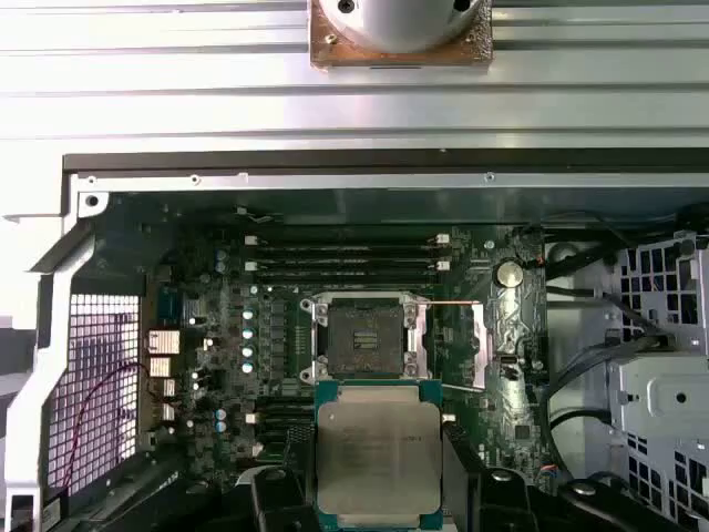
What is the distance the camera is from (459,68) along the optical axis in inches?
14.94

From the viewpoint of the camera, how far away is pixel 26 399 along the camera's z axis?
0.674ft

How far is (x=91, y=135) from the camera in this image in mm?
381

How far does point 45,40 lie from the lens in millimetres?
387

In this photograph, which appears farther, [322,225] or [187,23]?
[187,23]

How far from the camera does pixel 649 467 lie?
0.316 meters

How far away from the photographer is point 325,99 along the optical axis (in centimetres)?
37.9

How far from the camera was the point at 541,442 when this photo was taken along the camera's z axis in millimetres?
339

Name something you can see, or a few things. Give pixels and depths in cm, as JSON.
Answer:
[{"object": "cpu", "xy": [380, 448], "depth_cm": 15.0}]

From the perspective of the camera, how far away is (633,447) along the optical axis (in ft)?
1.099

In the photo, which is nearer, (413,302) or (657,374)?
(657,374)

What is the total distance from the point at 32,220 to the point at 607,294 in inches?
15.41

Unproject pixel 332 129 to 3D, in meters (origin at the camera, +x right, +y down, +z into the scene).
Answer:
(-0.017, -0.121, 0.377)

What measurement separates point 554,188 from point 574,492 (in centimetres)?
14.6

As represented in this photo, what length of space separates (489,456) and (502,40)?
0.348m

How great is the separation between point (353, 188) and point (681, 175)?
151 millimetres

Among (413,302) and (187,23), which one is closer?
(413,302)

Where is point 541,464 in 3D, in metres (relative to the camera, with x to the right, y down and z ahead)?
(0.146, 0.150, 0.337)
